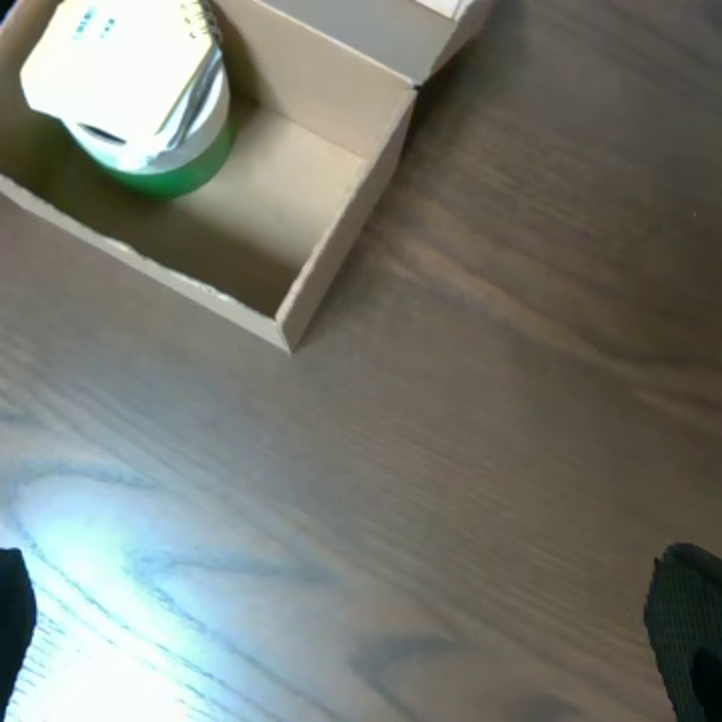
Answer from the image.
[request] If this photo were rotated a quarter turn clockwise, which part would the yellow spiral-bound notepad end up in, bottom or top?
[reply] Top
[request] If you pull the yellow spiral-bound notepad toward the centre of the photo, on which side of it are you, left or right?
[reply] Right
